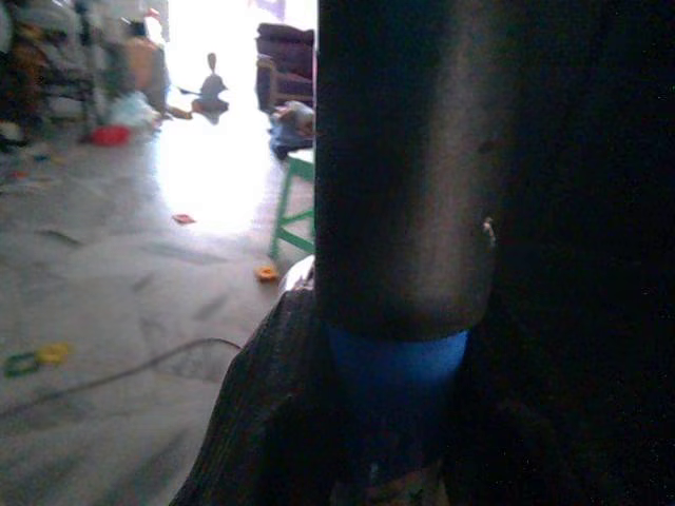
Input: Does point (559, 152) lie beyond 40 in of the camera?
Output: No.
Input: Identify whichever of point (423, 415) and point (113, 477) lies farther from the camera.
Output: point (113, 477)
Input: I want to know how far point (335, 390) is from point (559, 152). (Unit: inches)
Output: 27
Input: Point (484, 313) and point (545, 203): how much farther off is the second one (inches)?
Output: 24
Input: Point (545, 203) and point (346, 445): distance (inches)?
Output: 28
